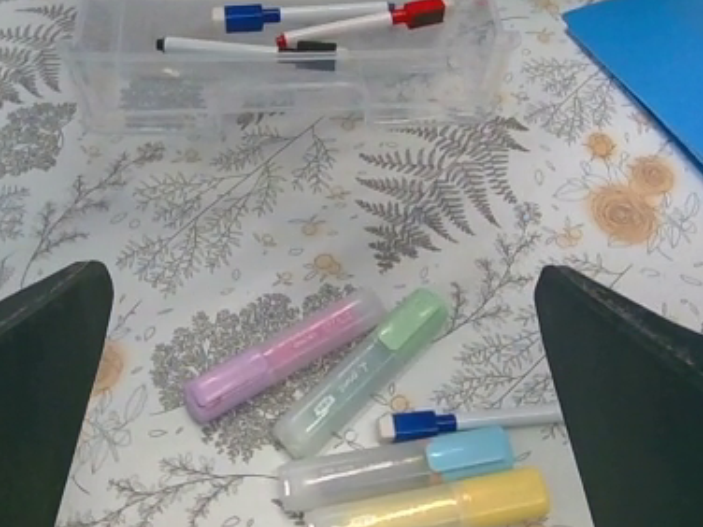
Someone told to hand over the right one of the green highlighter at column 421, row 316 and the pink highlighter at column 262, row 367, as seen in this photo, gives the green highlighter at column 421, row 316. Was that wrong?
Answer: no
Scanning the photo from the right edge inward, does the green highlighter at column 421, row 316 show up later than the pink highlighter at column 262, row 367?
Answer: no
